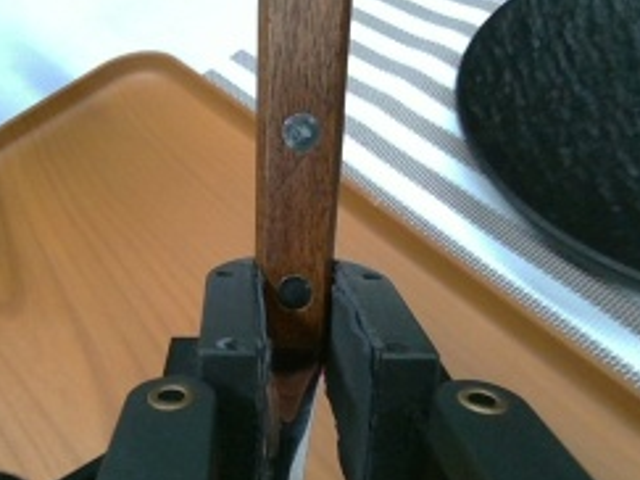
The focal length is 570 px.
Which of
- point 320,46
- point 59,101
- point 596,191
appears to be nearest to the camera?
point 320,46

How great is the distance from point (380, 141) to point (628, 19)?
5.06 inches

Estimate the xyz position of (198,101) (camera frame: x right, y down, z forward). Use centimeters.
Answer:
(-6.6, -7.5, 30.6)

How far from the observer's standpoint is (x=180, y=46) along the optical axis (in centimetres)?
34.8

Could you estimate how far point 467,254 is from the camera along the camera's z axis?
23.6 centimetres

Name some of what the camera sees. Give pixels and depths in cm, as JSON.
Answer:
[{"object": "fork", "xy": [301, 146], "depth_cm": 8.3}]

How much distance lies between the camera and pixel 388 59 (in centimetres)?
31.5

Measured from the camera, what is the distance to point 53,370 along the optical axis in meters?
0.215

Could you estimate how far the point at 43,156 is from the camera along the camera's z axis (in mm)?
295

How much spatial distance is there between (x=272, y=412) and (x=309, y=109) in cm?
4.6

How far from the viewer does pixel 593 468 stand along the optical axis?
18.1cm

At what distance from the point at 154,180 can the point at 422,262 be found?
0.134m

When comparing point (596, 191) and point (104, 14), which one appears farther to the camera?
point (104, 14)

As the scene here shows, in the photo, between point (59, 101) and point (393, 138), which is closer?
point (393, 138)

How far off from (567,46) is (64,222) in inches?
9.88

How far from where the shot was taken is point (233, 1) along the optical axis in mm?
370

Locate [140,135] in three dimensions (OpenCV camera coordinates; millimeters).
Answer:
(-95, -55, 296)

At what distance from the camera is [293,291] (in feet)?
0.293
